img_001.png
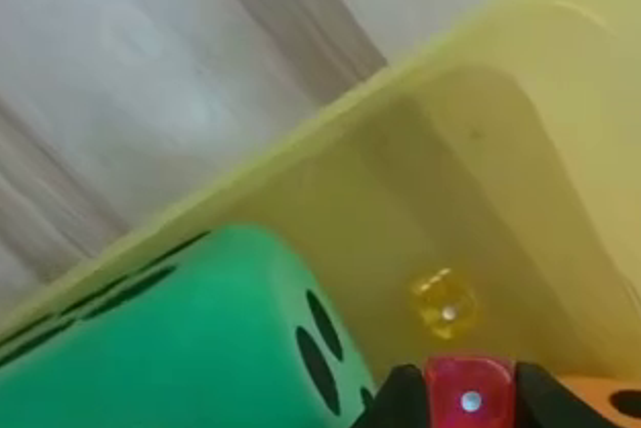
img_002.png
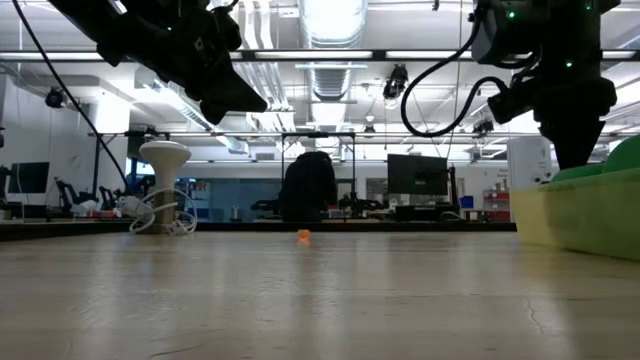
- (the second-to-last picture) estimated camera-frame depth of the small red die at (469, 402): 105 mm
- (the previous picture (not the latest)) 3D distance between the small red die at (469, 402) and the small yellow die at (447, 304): 75 mm
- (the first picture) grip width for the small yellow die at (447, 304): 16 mm
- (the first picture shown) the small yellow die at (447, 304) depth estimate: 179 mm
